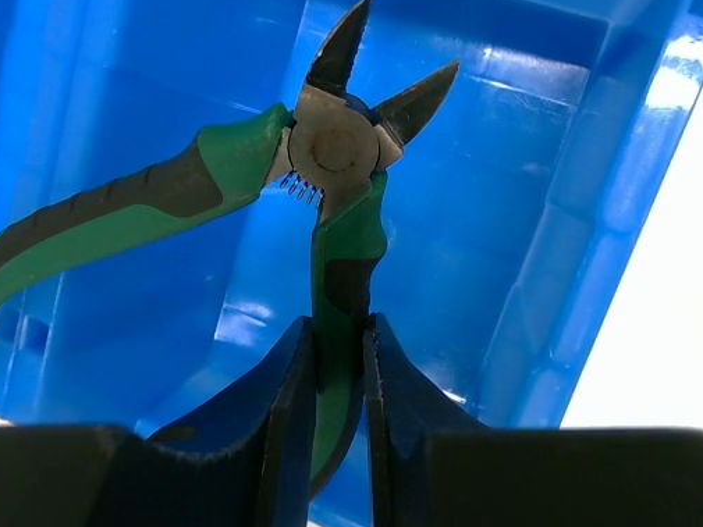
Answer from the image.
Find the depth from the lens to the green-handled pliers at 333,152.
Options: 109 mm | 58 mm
109 mm

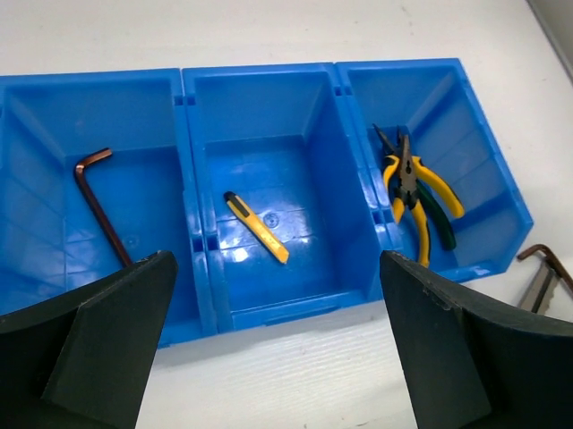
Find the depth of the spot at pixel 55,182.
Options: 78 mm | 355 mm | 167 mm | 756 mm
355 mm

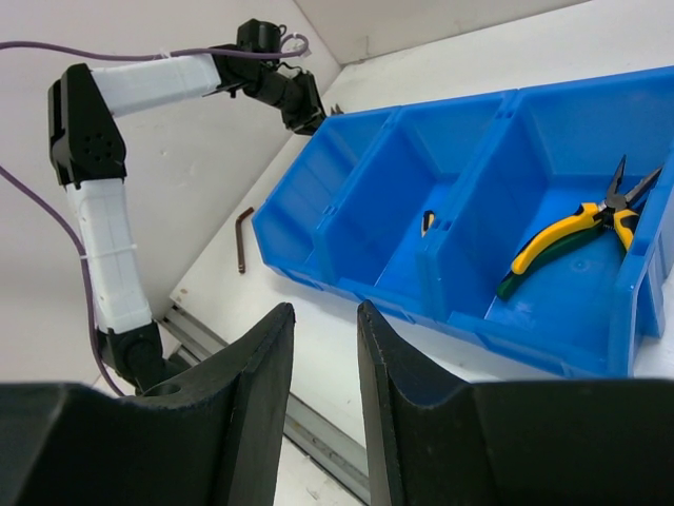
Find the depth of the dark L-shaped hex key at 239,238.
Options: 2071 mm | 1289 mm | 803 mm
803 mm

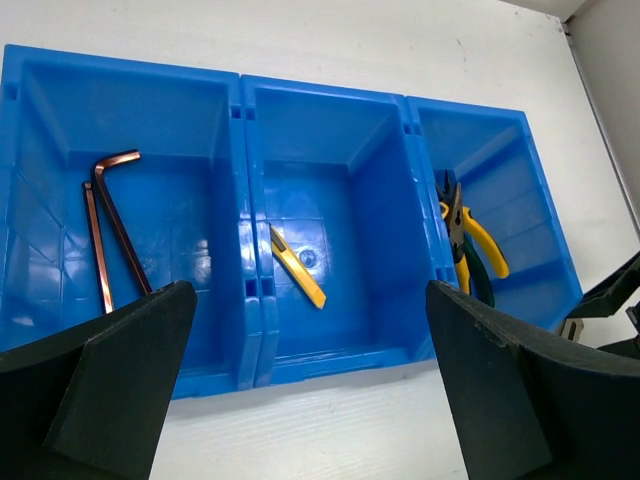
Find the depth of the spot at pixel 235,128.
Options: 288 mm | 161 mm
288 mm

